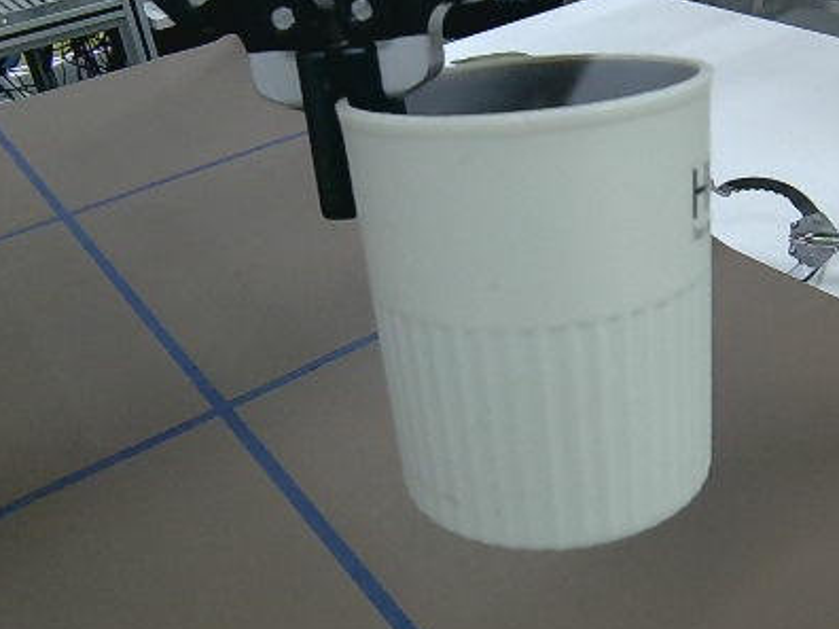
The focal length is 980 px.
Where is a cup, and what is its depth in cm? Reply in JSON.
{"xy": [534, 195], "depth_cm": 19.3}
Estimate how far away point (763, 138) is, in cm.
118.3
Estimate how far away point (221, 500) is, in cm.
60.5
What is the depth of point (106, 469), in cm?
64.3
